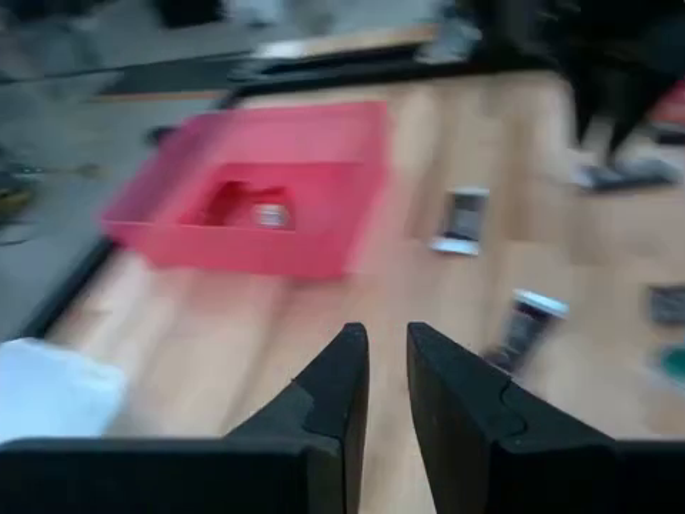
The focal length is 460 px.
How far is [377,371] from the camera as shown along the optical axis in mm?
325

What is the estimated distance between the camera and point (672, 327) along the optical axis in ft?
0.95

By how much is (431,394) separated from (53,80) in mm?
4860

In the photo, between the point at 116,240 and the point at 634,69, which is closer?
the point at 634,69

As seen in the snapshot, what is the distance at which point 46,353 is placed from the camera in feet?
1.03

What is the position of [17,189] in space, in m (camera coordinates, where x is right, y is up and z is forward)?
(-1.854, 0.387, 2.630)

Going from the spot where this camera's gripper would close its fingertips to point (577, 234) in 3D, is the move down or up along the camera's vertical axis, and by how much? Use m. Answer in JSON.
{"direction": "up", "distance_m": 0.037}

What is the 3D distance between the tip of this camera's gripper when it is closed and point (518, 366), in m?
0.22

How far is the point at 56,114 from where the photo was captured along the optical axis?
3421mm

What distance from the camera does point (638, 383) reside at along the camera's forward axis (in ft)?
0.89

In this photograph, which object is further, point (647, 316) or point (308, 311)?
point (308, 311)

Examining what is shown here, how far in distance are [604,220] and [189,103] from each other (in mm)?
2978

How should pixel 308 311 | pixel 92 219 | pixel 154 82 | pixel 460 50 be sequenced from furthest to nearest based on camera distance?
pixel 154 82 → pixel 92 219 → pixel 460 50 → pixel 308 311

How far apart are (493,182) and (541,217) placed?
0.208ft

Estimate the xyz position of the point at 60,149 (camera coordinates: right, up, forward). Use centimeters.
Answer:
(-181.7, 69.4, 297.3)

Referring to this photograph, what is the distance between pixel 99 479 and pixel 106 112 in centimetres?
370.6

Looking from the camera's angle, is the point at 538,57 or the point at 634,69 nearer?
the point at 634,69

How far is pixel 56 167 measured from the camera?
279.2 cm

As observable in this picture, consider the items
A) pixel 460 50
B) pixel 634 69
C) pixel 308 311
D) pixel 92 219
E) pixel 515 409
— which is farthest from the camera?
pixel 92 219

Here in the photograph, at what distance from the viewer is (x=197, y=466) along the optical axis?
0.114 ft

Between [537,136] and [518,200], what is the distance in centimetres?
9.6

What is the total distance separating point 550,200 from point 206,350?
0.32m

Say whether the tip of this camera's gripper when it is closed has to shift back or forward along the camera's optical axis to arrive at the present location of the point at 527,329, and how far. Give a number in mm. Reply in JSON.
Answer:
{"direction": "forward", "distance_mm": 196}

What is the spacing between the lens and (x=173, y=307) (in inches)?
16.83

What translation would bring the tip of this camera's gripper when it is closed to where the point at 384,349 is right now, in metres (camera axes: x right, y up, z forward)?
(0.020, -0.047, 0.228)

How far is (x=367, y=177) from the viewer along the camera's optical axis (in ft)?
1.37

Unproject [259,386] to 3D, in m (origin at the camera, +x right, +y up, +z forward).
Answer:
(-0.062, -0.096, 0.343)
